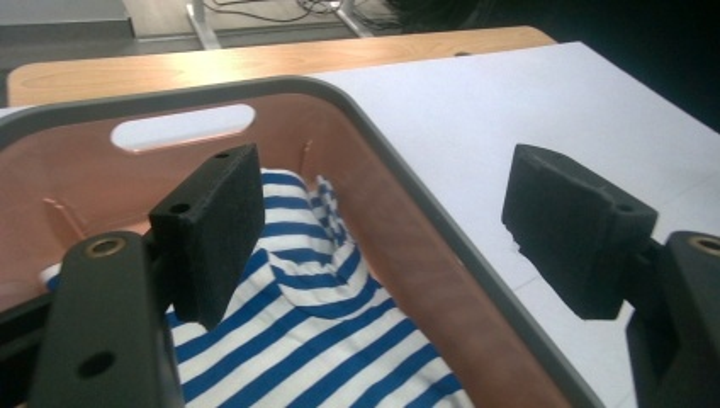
| 3D distance between the basket at (399, 204) and the table at (544, 109) | 34 cm |
| depth to the basket at (399, 204) | 22 cm |
| the table at (544, 109) depth (from camera) | 46 cm |
| camera-nearest of the cloth at (315, 339) and the spot at pixel (418, 291) | the cloth at (315, 339) |
